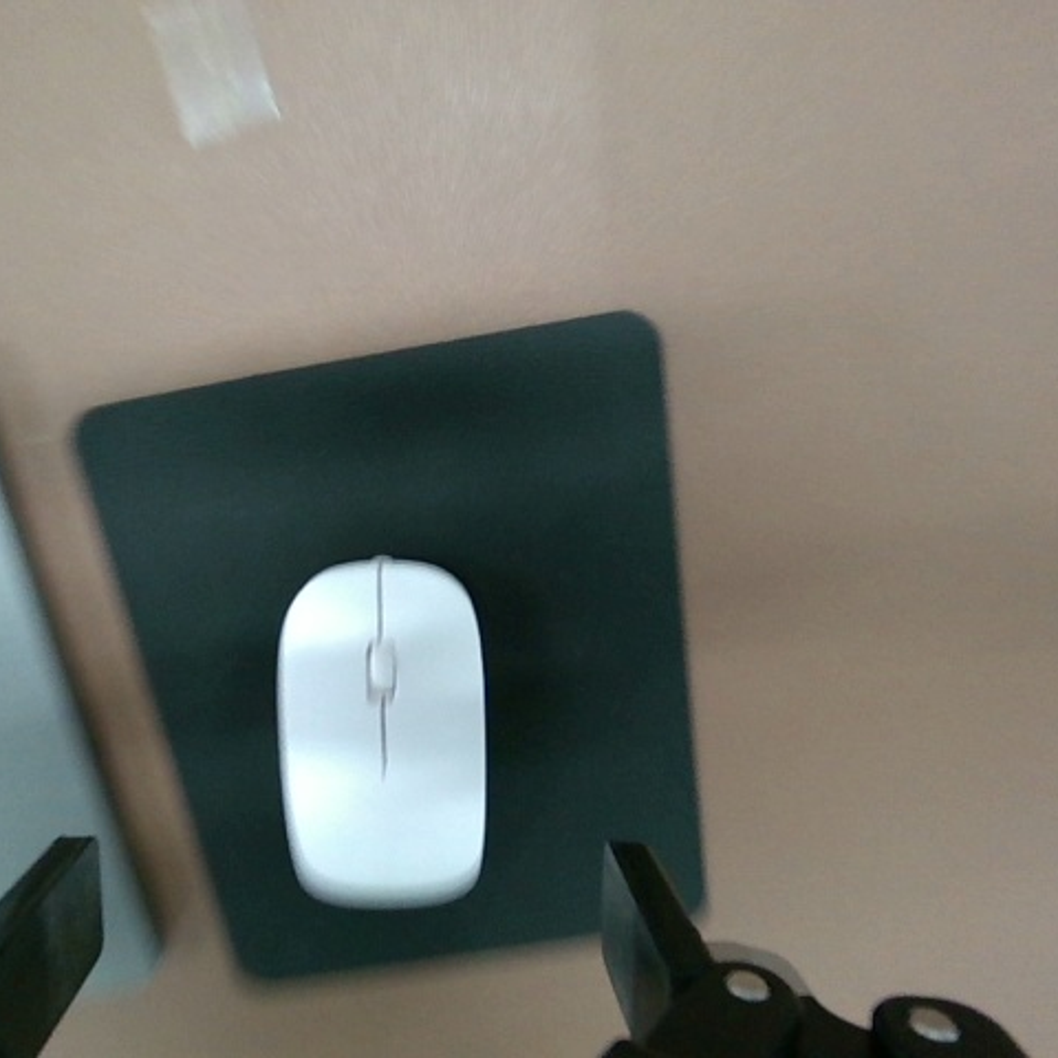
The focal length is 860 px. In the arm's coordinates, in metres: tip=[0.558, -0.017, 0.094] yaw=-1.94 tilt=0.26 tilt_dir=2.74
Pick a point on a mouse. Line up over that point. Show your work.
Mouse: at (380, 638)
Where the gripper would land: (374, 653)
Error right in the image ≈ 0.002 m
Error up in the image ≈ 0.004 m
Image right, in the arm's axes = (cos(yaw), sin(yaw)) = (cos(-1.94), sin(-1.94)) = (-0.361, -0.933)
Image up, in the arm's axes = (-sin(yaw), cos(yaw)) = (0.933, -0.361)
Move = error right × image right + error up × image up = 0.002 × (-0.361, -0.933) + 0.004 × (0.933, -0.361) = (0.003, -0.003) m
Goal = tip + move = (0.558, -0.017) + (0.003, -0.003) = (0.561, -0.020) m
Length of the move = √(0.003² + (-0.003)²) = 0.004 m
Already lined up (within 0.02 m)? 0.004 < 0.02, so yes
